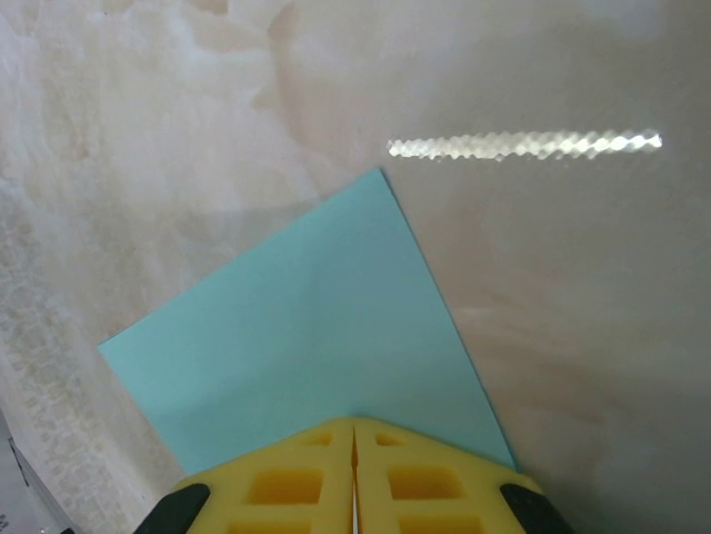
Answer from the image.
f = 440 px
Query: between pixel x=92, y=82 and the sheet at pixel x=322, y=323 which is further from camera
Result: Pixel x=92, y=82
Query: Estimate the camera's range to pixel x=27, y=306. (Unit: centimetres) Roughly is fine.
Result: 27 cm
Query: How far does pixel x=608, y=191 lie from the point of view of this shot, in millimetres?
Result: 51 mm
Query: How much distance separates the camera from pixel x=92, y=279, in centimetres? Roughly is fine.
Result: 17 cm
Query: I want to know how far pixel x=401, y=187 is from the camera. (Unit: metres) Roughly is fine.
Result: 0.07 m
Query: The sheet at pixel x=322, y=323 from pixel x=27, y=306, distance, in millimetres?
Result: 265 mm
